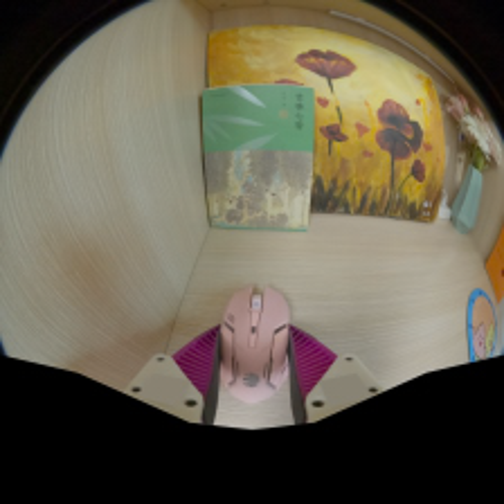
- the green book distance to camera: 25 centimetres
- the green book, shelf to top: 22 centimetres
